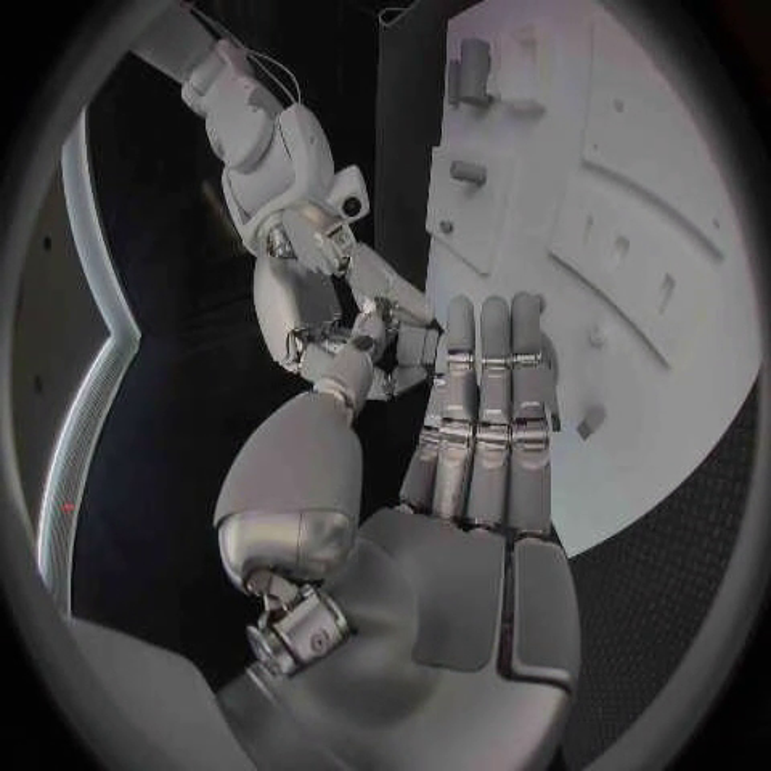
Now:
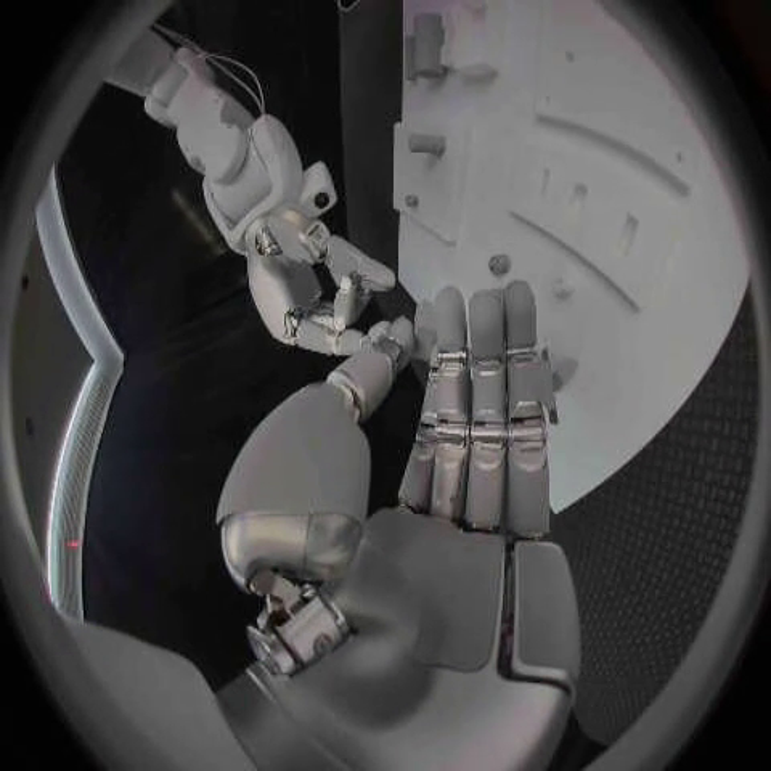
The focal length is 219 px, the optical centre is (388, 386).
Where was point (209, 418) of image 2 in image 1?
[219, 412]
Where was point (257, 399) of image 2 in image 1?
[269, 401]
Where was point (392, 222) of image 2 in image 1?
[424, 245]
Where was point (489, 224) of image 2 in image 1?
[526, 261]
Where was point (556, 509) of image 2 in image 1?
[569, 554]
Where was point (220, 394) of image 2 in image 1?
[232, 390]
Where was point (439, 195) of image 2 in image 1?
[476, 225]
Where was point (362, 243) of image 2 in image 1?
[388, 261]
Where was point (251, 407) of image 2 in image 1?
[262, 408]
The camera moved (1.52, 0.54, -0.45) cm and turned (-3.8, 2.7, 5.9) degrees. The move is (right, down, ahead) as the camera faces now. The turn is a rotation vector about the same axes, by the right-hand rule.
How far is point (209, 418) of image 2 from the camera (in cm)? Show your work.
Match in image 1: (219, 412)
Lens distortion: too large to triangulate
Estimated depth ≈ 74.0 cm
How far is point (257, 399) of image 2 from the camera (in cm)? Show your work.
Match in image 1: (269, 401)
Lens distortion: too large to triangulate
Estimated depth ≈ 79.0 cm
